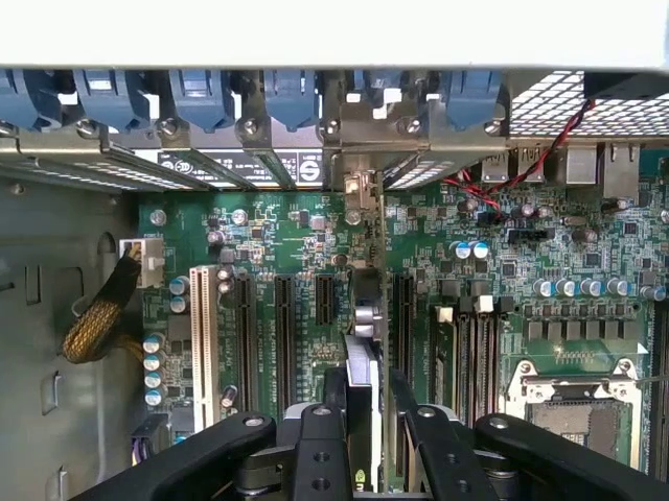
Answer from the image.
Looking at the spot at (320, 17) and the spot at (454, 278), the one further back is the spot at (454, 278).
Looking at the gpu at (364, 344) and the green motherboard at (313, 261), the one further back is the green motherboard.
Looking at the spot at (202, 332) and the spot at (303, 420), the one further back is the spot at (202, 332).
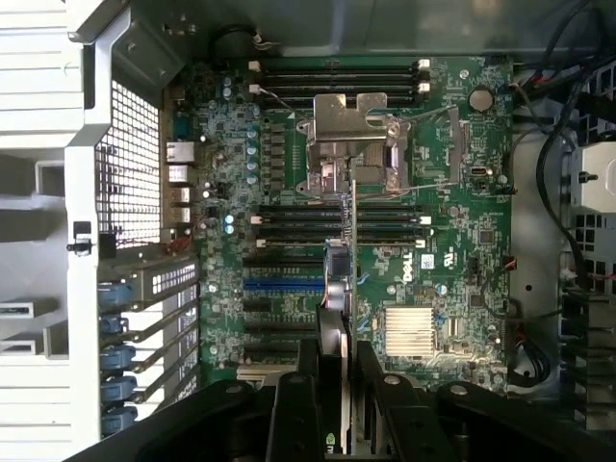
Looking at the silver processor bracket at (346, 134) and the spot at (570, 106), the one further back is the spot at (570, 106).
Looking at the spot at (263, 185) and the spot at (268, 15), the one further back is the spot at (263, 185).
Looking at the spot at (128, 141) and the spot at (477, 105), the one further back is the spot at (477, 105).
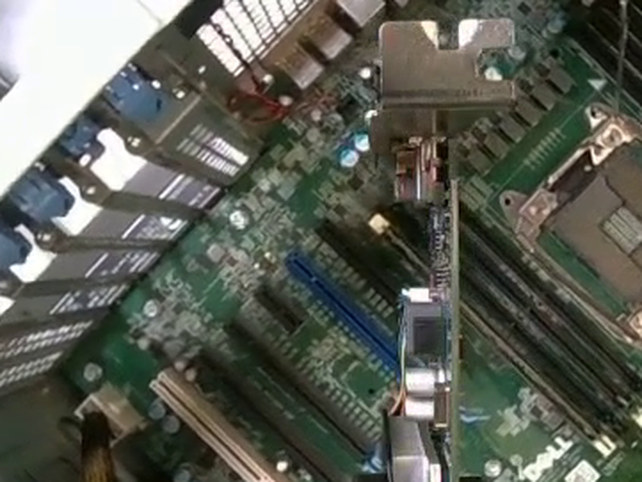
Looking at the spot at (537, 267) and the spot at (194, 134), the one further back is the spot at (537, 267).
Looking at the spot at (120, 392) and the spot at (56, 184), the one further back is the spot at (120, 392).
Looking at the open processor socket at (628, 230) and the spot at (114, 219), the one further back is the open processor socket at (628, 230).
